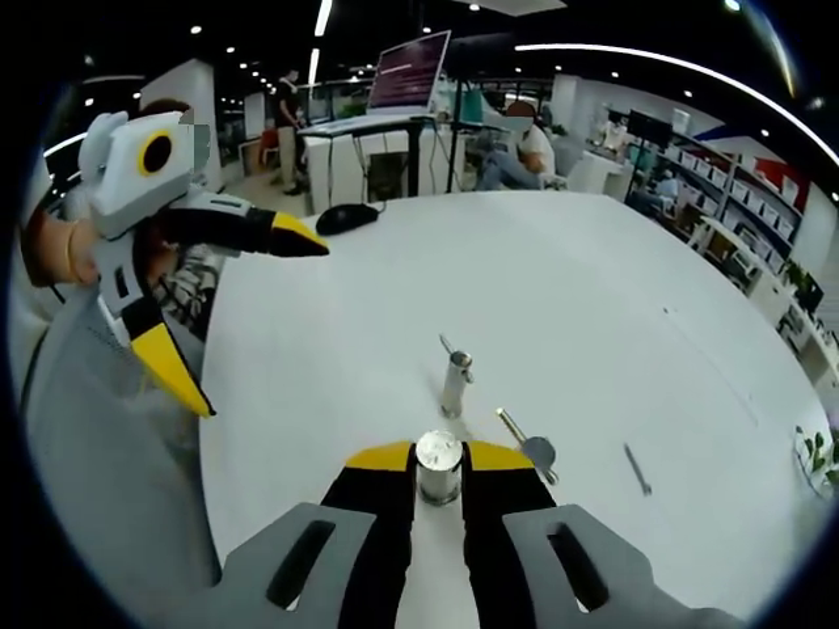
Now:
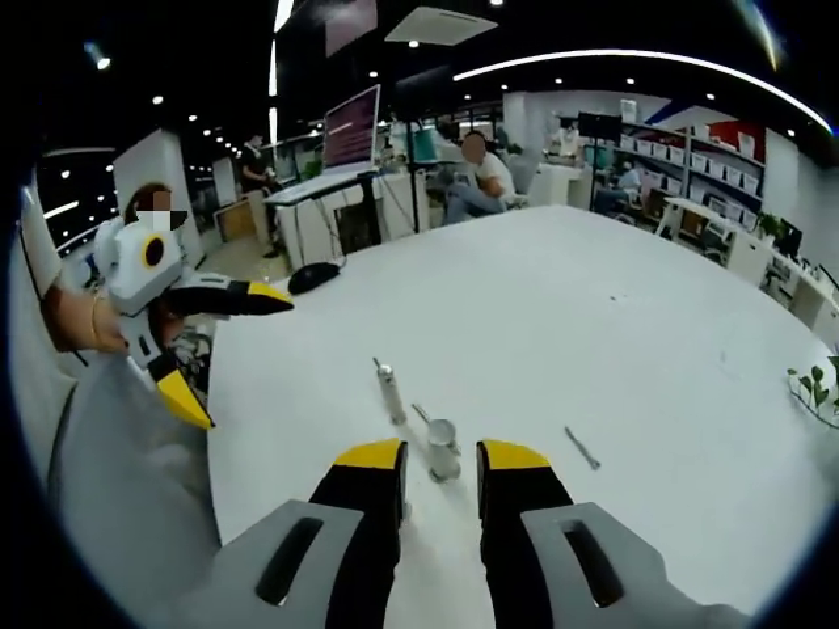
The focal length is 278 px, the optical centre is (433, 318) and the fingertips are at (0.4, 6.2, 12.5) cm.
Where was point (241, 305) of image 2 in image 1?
[259, 241]
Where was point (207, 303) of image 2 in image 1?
[215, 233]
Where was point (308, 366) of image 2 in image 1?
[332, 326]
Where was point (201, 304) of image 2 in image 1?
[206, 233]
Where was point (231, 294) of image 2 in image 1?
[249, 224]
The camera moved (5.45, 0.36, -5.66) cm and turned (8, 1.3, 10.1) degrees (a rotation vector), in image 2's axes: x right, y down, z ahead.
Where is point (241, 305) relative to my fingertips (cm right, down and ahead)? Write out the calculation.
Match in image 1: (259, 241)
Lens distortion: too large to triangulate
Depth by eye ≈ 21.9 cm
Right of the camera ≈ -18.2 cm
Down from the camera ≈ -1.2 cm
Offset = (right, down, depth) - fingertips = (-18.2, -1.2, 21.9) - (0.4, 6.2, 12.5) = (-18.6, -7.4, 9.4) cm
Between the fingers? no
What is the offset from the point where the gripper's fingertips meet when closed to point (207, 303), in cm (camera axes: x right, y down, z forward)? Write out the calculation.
Match in image 1: (215, 233)
Lens distortion: too large to triangulate
Depth by eye ≈ 20.4 cm
Right of the camera ≈ -21.9 cm
Down from the camera ≈ -1.5 cm
Offset = (right, down, depth) - fingertips = (-21.9, -1.5, 20.4) - (0.4, 6.2, 12.5) = (-22.3, -7.7, 7.9) cm
Between the fingers? no
